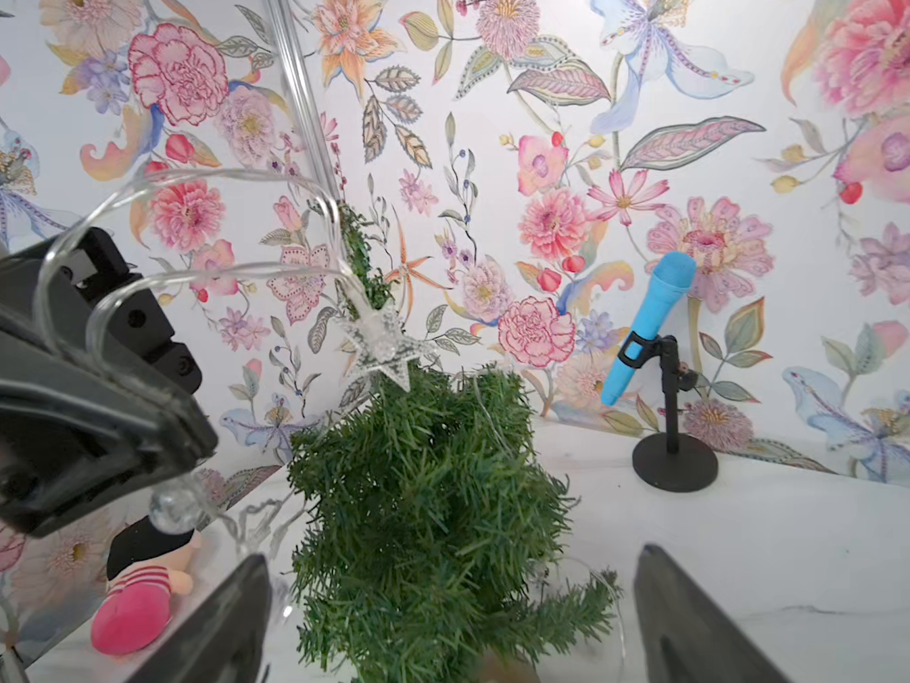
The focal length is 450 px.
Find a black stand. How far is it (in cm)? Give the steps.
Pixel: (674, 462)
Endpoints: (658, 338), (679, 491)
Size in the image = √((679 − 658)² + (491 − 338)²) = 154 px
Actual size ≈ 20.2 cm
Depth = focal length × actual size ÷ size in the image = 450 × 20.2 ÷ 154 = 59.0 cm
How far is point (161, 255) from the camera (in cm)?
76.8
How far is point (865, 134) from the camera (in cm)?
48.0
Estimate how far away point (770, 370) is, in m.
0.613
